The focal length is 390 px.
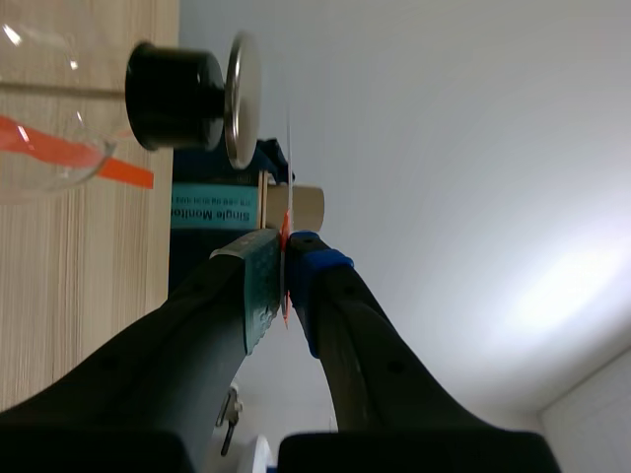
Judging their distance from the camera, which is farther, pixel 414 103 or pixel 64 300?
pixel 414 103

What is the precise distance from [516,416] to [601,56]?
2.306 metres

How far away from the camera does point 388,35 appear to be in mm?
868

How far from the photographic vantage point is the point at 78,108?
133 millimetres

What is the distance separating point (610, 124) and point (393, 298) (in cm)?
92.9

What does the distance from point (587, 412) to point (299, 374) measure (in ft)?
5.157

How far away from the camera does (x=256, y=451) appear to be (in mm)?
1989

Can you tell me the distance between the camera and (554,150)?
3.483 feet

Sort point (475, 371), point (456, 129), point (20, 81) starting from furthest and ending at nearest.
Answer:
1. point (475, 371)
2. point (456, 129)
3. point (20, 81)

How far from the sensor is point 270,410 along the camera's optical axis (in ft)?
8.105

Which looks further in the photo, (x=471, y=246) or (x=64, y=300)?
(x=471, y=246)

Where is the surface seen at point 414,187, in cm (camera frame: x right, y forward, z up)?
(28.2, 117.2, 14.2)

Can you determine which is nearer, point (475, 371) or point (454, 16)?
point (454, 16)

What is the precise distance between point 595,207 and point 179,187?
1.247m

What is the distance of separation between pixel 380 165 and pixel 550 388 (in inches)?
74.94

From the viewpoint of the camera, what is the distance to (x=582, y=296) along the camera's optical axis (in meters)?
1.531

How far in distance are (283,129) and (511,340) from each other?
1.476 m

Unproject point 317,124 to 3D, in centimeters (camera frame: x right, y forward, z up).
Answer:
(-0.9, 102.9, 29.3)

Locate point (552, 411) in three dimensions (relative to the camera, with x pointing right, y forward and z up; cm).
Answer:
(141.2, 232.5, -108.3)

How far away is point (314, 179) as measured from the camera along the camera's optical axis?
1162 millimetres

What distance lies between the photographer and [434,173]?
1.133 metres

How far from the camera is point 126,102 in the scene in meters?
0.131

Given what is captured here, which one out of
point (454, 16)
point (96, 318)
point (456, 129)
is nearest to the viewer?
point (96, 318)
